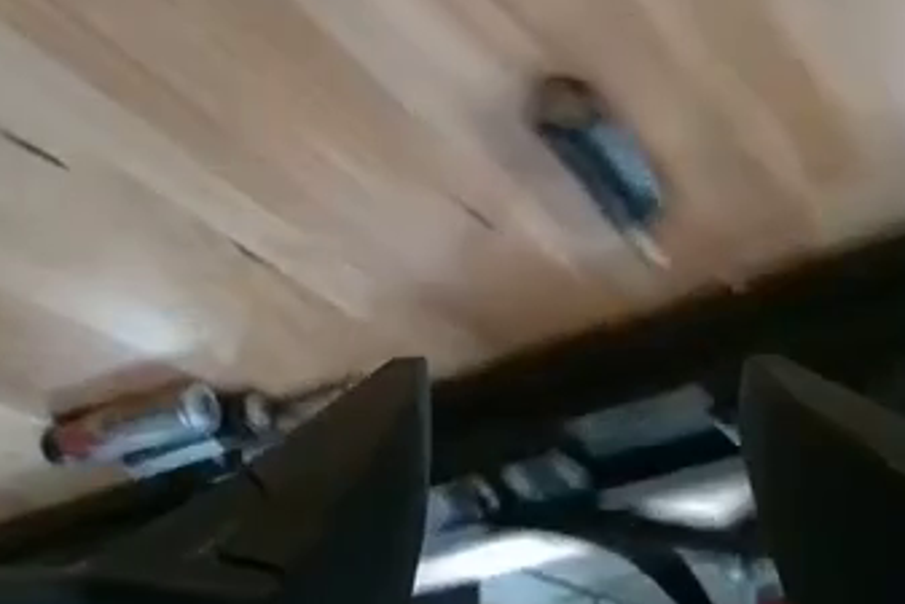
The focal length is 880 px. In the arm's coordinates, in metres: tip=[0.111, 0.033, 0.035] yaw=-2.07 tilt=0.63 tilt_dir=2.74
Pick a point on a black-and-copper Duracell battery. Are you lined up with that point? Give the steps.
Black-and-copper Duracell battery: pixel (597, 148)
Spot straight below the gripper: (559, 96)
Offset right in the image ≈ 0.007 m
Offset up in the image ≈ -0.010 m
Image right, in the arm's axes = (cos(yaw), sin(yaw)) = (cos(-2.07), sin(-2.07)) = (-0.479, -0.878)
Image up, in the arm's axes = (-sin(yaw), cos(yaw)) = (0.878, -0.479)
Move = offset right × image right + offset up × image up = 0.007 × (-0.479, -0.878) + (-0.010) × (0.878, -0.479) = (-0.012, -0.001) m
Goal = tip + move = (0.111, 0.033) + (-0.012, -0.001) = (0.099, 0.032) m
Distance to move = √((-0.012)² + (-0.001)²) = 0.012 m
Lined up (within 0.02 m)? 0.012 < 0.02, so yes
